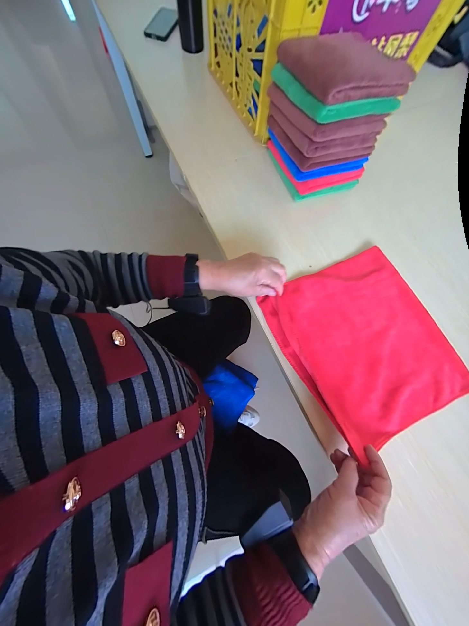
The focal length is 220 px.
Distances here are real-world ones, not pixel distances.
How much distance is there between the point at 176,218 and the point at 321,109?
1788mm

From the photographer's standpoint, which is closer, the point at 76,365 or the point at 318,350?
the point at 76,365

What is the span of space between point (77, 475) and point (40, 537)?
0.028 meters

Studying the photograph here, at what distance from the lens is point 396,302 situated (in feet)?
1.444

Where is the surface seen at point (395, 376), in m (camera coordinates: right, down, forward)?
(0.290, 0.114, 0.390)

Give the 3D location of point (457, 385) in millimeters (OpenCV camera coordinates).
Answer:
(407, 132, 394)

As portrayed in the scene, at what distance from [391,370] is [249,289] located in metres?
0.296

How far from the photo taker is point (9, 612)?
103mm

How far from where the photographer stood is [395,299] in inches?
17.40

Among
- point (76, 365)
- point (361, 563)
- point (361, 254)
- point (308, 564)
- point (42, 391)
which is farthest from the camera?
point (361, 563)

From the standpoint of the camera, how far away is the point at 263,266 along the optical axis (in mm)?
356

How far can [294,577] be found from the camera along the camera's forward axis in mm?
226

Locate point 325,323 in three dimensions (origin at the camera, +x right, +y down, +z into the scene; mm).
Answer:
(173, 19, 412)

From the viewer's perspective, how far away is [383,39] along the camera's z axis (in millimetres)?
476

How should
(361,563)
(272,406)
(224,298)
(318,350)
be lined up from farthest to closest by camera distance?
1. (272,406)
2. (361,563)
3. (224,298)
4. (318,350)

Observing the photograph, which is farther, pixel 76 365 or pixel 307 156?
pixel 307 156

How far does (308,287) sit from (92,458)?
0.402 m

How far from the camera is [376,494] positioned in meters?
0.263

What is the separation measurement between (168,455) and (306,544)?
0.645 feet

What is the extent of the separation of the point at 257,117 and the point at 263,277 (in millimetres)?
470

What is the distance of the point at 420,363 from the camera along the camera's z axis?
0.403 meters

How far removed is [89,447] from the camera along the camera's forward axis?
15.2 centimetres

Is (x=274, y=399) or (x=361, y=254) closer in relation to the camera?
(x=361, y=254)
